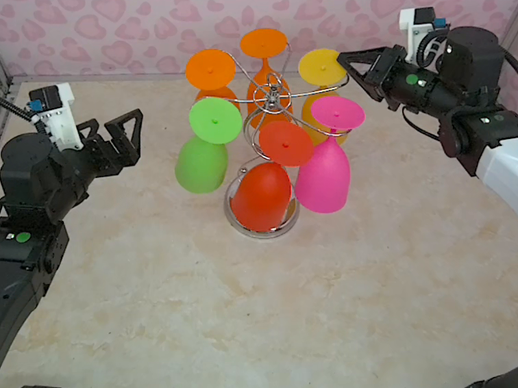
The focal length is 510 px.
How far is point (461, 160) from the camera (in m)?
0.629
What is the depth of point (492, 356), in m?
0.839
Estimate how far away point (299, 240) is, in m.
0.964
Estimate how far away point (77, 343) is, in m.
0.845
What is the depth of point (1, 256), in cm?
55.5
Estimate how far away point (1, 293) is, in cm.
51.5
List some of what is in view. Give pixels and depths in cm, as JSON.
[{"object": "green plastic wine glass", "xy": [214, 122], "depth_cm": 71.3}]
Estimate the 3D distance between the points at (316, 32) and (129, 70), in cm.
45.7
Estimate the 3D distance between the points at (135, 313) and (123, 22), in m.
0.613
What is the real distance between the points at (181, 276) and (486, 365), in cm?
52.2
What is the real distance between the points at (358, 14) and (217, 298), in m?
0.674
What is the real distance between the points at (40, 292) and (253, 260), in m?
0.461
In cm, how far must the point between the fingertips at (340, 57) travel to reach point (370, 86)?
9.7
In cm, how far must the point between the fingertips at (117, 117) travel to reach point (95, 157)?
10.3
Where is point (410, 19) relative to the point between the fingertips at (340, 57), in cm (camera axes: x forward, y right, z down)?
-4.9, 8.8, -4.9
